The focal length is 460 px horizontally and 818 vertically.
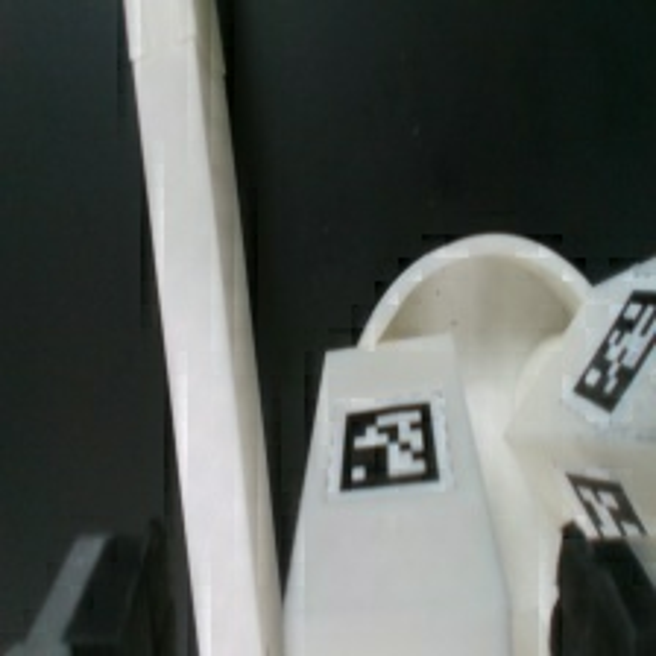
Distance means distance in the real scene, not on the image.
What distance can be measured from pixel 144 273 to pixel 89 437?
0.140 ft

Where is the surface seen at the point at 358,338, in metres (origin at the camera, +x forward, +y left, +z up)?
(0.172, -0.010, -0.003)

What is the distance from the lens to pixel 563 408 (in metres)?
0.115

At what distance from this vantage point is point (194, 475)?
0.479 feet

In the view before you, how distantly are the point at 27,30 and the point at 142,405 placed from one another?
0.302 ft

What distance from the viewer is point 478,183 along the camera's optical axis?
16.7 cm

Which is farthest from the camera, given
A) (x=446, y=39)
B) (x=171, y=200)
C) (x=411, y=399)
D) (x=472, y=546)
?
(x=446, y=39)

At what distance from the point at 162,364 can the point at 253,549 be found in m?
0.060

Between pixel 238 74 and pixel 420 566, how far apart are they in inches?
5.17

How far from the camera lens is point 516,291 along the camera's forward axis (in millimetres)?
149

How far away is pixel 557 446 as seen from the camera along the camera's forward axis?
0.374 feet

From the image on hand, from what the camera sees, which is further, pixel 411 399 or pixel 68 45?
pixel 68 45

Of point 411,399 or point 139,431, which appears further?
point 139,431

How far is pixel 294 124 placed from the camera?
17.1cm

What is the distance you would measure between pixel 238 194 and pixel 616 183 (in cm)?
13.6

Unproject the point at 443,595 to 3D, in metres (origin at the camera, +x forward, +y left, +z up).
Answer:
(0.071, -0.017, -0.024)

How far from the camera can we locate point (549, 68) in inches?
6.45

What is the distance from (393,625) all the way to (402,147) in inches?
4.57

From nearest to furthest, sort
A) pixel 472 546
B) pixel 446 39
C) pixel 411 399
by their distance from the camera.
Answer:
pixel 472 546
pixel 411 399
pixel 446 39

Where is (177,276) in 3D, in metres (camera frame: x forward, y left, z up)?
(0.144, 0.049, 0.008)

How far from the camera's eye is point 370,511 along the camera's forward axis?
89 mm

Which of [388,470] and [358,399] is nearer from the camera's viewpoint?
[388,470]

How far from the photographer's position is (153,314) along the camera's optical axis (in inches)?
6.99
